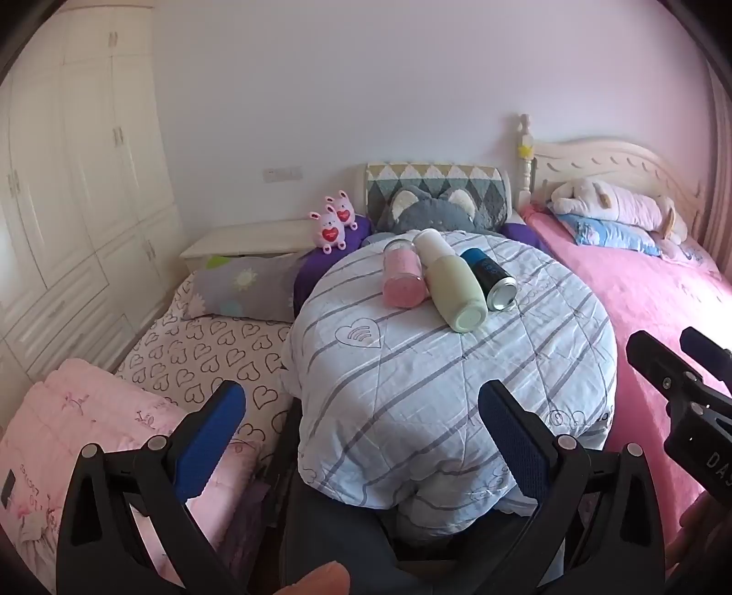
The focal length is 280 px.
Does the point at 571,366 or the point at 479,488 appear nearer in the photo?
the point at 479,488

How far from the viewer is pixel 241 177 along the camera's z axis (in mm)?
1535

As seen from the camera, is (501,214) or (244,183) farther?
(244,183)

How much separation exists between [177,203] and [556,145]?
96.83 inches

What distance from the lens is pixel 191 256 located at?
4.783ft

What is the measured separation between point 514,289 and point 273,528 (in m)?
0.975

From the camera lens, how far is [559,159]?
105.2 centimetres

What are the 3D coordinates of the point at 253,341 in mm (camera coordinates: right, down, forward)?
(-419, 160, 1050)

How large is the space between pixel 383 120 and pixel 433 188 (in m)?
0.459

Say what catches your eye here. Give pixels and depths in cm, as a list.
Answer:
- pink cup (403, 279): 41.9 cm
- striped quilt (412, 366): 34.3 cm
- dark can (490, 284): 40.0 cm
- pale green bottle (451, 284): 38.7 cm

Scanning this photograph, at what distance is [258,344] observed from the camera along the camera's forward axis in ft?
3.397

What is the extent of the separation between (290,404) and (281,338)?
0.304 meters

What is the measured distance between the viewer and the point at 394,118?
120.0 centimetres

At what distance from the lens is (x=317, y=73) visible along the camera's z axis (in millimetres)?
1107

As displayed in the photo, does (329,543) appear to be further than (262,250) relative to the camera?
No

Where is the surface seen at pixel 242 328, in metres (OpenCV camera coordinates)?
(-0.495, 0.117, 1.119)

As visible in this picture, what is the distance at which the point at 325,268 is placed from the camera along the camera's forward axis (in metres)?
0.894

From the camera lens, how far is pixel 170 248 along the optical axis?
1.700 metres
